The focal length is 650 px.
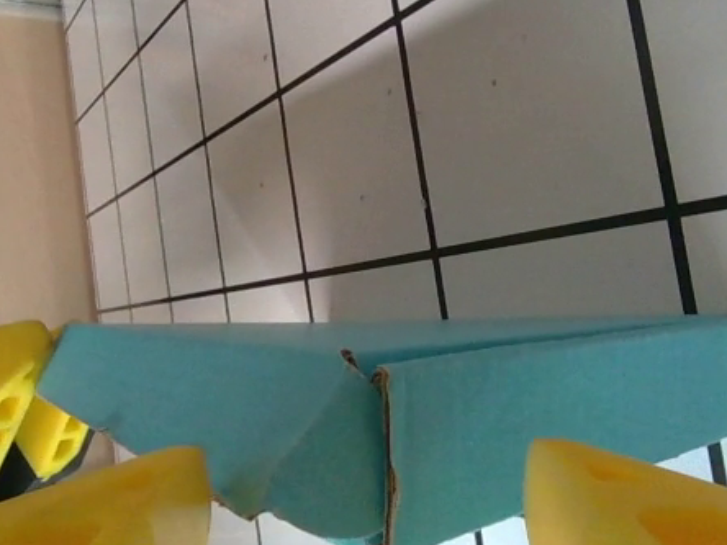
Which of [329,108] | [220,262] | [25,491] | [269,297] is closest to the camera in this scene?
[25,491]

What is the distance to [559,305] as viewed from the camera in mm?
222

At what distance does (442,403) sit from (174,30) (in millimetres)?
420

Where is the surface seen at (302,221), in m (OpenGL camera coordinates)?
(-0.033, 0.027, -0.343)

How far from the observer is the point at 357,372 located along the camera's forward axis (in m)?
0.100

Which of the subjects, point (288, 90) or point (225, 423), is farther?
point (288, 90)

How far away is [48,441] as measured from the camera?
262 mm

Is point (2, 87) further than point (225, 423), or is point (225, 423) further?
point (2, 87)

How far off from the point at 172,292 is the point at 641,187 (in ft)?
1.258

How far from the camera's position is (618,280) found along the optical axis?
0.203 meters

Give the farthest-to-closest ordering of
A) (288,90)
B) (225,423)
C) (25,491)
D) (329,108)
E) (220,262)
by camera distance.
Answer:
1. (220,262)
2. (288,90)
3. (329,108)
4. (25,491)
5. (225,423)

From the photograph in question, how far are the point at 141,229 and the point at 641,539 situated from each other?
52.6 centimetres

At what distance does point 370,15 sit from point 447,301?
0.130 metres

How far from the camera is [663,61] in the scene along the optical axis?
183 mm

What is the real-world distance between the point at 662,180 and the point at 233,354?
134 mm

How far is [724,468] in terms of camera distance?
184 millimetres

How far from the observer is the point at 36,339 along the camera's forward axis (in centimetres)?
23.7

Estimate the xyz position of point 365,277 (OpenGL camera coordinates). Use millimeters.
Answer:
(1, -2, -304)

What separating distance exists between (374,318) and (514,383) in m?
0.187

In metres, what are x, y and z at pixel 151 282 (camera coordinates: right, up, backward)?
(-0.176, -0.008, -0.535)

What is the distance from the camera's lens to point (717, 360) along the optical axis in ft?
0.524

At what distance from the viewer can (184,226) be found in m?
0.467

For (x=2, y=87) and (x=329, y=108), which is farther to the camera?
(x=2, y=87)
